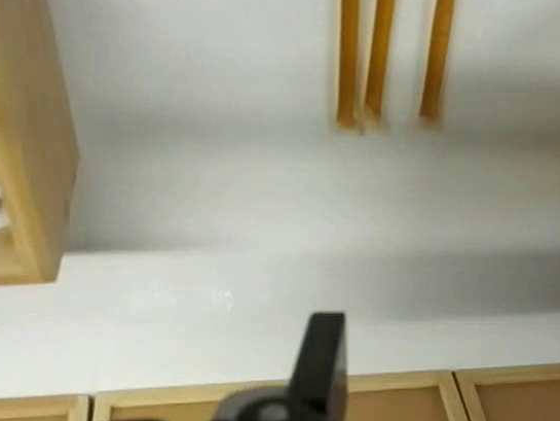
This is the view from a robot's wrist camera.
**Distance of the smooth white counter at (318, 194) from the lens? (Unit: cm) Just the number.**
27.9

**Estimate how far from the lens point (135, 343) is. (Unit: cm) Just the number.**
32.0

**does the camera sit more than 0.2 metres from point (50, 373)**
yes

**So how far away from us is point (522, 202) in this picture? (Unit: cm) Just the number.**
28.8

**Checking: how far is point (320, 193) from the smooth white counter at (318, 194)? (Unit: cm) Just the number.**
0.1

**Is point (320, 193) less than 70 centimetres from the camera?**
yes

